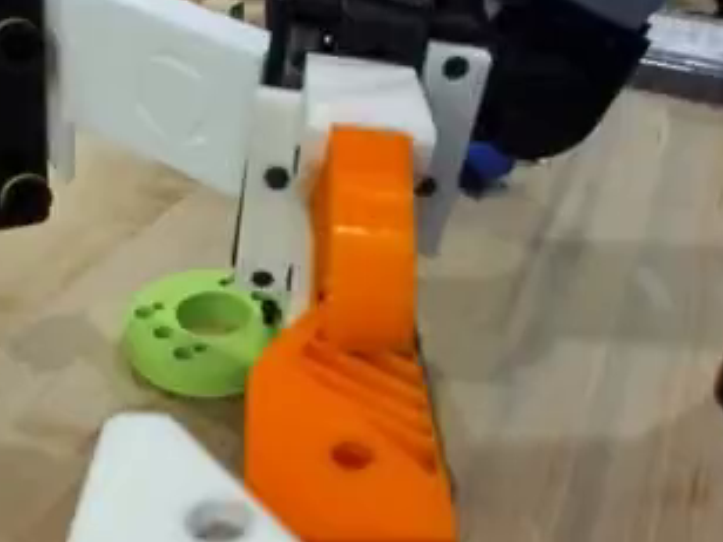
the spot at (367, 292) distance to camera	182 mm
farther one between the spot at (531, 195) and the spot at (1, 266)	the spot at (531, 195)
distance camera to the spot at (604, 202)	621 mm
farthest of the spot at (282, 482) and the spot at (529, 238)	the spot at (529, 238)
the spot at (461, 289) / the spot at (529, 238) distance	85 mm
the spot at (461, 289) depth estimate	509 mm
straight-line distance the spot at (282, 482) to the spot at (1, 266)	380 mm
